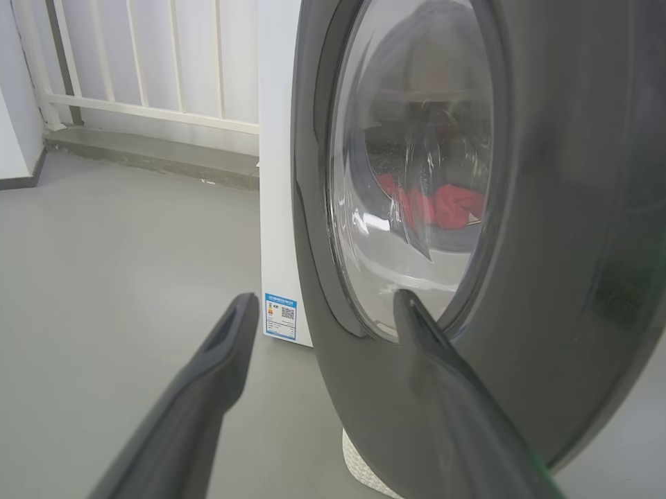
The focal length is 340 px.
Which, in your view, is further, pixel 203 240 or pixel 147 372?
pixel 203 240

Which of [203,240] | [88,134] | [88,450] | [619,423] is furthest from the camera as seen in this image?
[88,134]

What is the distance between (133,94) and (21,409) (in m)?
1.079

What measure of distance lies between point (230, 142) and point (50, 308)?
80.6 centimetres

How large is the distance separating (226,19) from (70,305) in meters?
0.906

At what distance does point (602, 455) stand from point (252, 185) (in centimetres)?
114.5

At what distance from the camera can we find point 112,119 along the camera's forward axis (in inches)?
50.79

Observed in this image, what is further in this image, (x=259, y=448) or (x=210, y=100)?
(x=210, y=100)

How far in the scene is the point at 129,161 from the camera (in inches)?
48.07

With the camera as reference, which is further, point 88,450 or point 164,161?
point 164,161

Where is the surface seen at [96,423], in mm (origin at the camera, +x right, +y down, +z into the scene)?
(-358, 265, 493)

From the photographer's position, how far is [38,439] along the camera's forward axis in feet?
1.506

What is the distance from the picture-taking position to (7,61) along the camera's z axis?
3.186 feet

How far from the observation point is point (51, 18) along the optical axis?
109.2 centimetres

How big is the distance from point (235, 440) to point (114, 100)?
1.253 meters

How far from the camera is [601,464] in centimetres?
58.5

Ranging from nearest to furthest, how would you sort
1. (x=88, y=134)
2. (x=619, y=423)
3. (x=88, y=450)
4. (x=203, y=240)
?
(x=88, y=450) < (x=619, y=423) < (x=203, y=240) < (x=88, y=134)

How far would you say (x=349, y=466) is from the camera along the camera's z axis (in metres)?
0.491

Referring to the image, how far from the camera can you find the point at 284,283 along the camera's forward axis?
1.964ft

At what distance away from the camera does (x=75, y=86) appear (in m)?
1.205

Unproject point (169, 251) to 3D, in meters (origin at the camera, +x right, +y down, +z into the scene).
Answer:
(-0.417, 0.006, 0.868)

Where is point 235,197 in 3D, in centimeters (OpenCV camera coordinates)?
(-32.8, -17.5, 115.7)

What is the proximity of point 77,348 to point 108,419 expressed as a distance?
166mm
